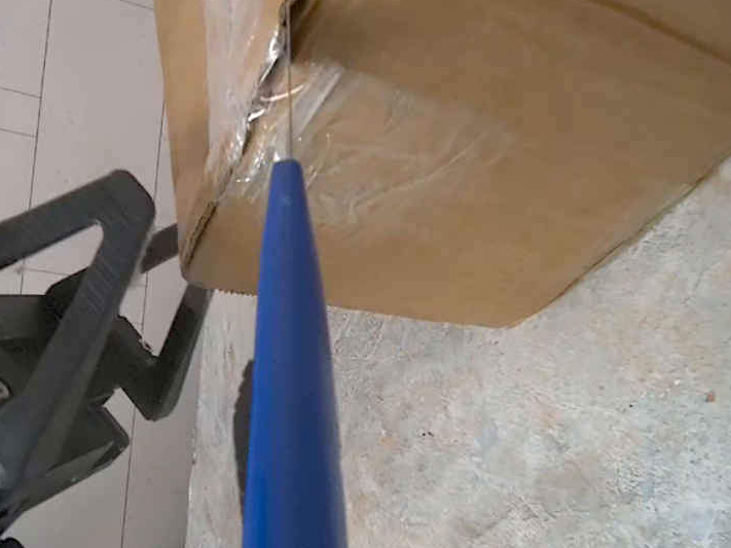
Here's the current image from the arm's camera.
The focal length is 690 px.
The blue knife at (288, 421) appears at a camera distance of 9 cm.
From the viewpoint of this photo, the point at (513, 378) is 31 cm away.
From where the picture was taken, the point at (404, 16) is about 16 cm away.
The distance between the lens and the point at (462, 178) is 21 cm.
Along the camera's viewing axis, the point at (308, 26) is 16 cm out.
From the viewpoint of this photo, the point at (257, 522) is 8 cm away.
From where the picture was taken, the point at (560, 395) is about 29 cm away.
